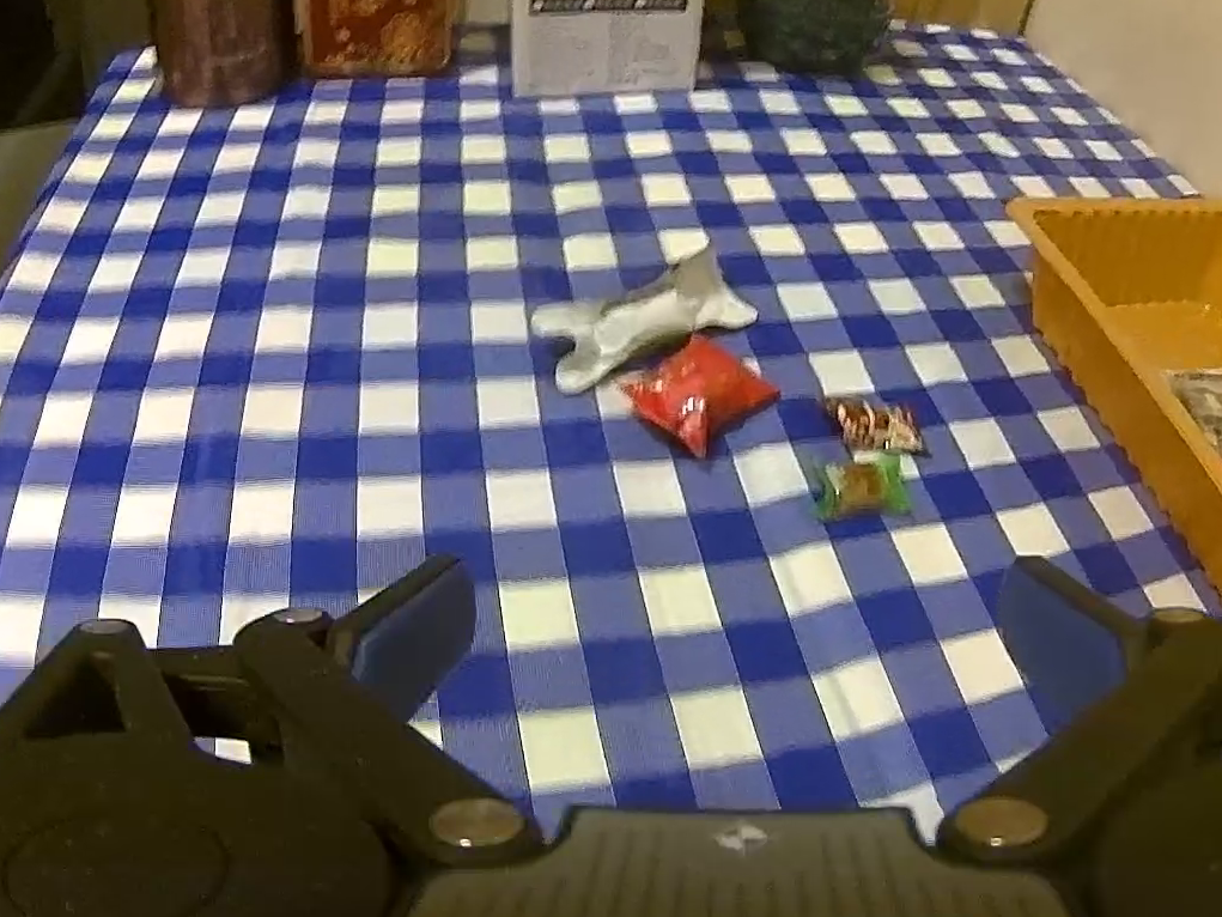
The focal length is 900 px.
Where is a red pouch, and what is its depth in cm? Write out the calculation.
Position in the image: (699, 388)
Opposite edges: (671, 356), (727, 426)
Apparent span = √((727 − 671)² + (426 − 356)²) = 90 px
Actual span ≈ 4.0 cm
Distance from the camera = focal length × actual span ÷ apparent span = 900 × 4.0 ÷ 90 = 40.0 cm
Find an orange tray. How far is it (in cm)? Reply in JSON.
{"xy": [1144, 291], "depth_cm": 52.7}
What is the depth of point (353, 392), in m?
0.381
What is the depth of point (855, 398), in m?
0.434
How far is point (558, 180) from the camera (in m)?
0.535
